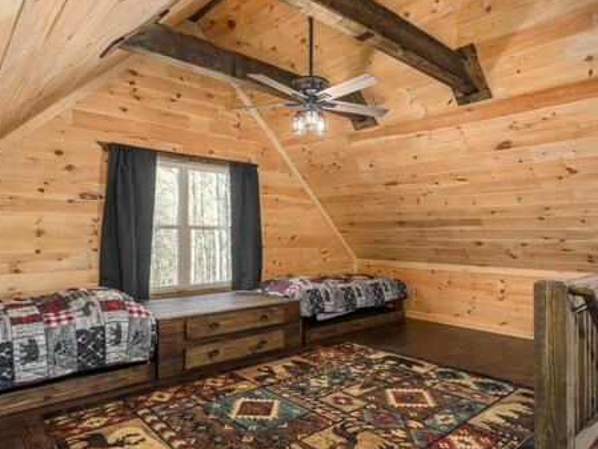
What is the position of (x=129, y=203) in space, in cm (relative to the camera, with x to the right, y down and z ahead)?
(-149, -19, 365)

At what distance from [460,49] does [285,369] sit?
276cm

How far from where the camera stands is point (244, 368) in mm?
3373

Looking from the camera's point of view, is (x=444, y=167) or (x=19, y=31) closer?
(x=19, y=31)

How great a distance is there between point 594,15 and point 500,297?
3011 millimetres

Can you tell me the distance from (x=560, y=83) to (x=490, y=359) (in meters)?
2.34

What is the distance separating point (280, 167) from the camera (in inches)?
195

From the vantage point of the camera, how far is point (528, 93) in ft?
9.52

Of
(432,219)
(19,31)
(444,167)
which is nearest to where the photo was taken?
(19,31)

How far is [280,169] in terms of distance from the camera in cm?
496

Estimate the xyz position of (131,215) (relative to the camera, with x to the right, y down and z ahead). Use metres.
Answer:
(-1.48, -0.08, 3.64)

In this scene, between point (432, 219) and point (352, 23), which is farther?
point (432, 219)

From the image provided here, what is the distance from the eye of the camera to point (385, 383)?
3089 millimetres

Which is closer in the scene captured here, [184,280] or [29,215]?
[29,215]

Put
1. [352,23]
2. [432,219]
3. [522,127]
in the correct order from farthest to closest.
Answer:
1. [432,219]
2. [522,127]
3. [352,23]

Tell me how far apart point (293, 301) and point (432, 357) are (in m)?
1.37

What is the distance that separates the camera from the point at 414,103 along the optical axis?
3464 millimetres

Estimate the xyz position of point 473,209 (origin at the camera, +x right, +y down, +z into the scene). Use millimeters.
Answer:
(1719, -142, 4072)

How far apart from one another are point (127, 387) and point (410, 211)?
324 centimetres

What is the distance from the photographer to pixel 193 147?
4197 mm

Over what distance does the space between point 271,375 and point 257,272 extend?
1547 millimetres

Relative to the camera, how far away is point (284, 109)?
4279mm

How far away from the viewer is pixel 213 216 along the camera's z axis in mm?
4473
